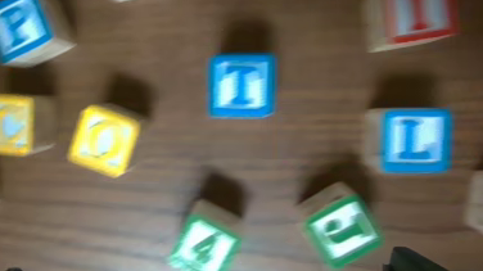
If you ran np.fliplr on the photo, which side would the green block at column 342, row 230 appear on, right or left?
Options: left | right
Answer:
left
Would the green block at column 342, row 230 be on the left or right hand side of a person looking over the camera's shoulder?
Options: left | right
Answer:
right
